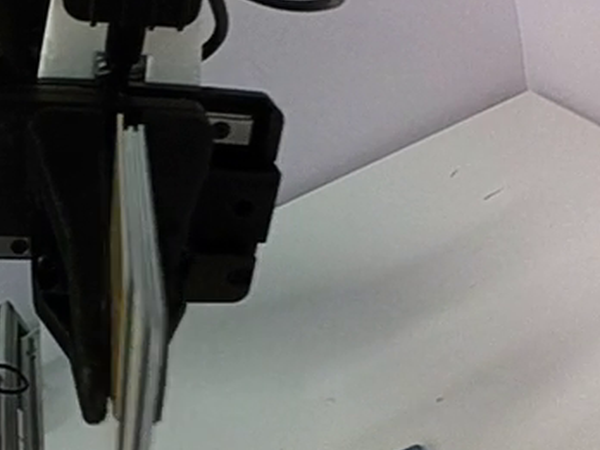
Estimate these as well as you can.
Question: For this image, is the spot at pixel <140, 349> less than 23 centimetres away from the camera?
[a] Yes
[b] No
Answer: [a]

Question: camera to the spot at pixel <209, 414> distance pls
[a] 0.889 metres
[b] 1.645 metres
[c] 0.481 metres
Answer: [c]

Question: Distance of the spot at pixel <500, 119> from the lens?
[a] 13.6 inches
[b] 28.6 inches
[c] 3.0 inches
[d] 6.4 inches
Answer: [b]

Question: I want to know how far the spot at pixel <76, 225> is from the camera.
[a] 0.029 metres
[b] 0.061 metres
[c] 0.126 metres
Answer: [c]

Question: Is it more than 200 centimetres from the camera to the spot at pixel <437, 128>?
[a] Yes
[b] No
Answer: [b]

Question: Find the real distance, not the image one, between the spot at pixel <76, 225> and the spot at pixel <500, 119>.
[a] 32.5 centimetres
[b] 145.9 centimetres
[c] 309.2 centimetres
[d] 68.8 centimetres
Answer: [d]

